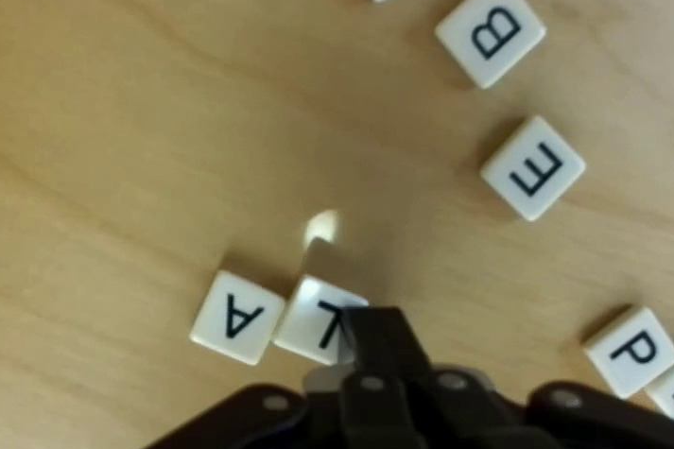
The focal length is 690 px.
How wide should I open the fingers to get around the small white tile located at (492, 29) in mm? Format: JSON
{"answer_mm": 20}

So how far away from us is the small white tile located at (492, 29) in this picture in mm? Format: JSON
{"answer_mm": 157}

